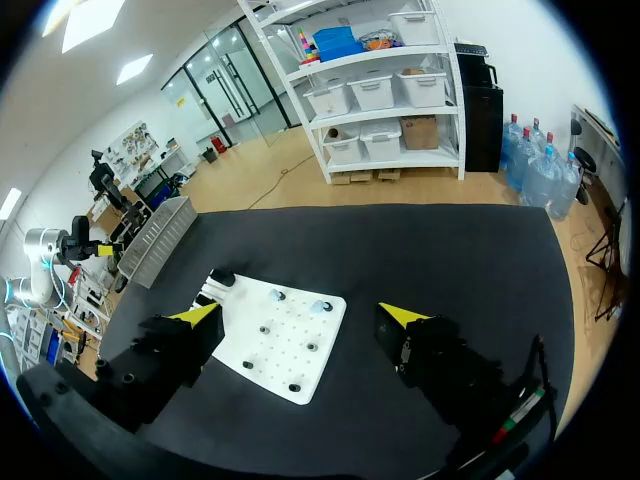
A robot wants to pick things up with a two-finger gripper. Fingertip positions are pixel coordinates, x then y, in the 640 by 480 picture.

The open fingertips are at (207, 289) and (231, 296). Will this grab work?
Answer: No

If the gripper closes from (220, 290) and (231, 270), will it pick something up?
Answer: Yes

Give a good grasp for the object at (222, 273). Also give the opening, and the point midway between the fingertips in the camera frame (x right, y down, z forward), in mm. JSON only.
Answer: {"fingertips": [[210, 284], [242, 280]], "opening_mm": 89, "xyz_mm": [-157, 96, 379]}

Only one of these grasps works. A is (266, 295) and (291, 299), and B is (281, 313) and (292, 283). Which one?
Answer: A

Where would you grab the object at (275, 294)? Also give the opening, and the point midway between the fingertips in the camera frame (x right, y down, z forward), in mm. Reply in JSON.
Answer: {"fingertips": [[273, 306], [282, 287]], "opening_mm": 35, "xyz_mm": [-45, 99, 318]}

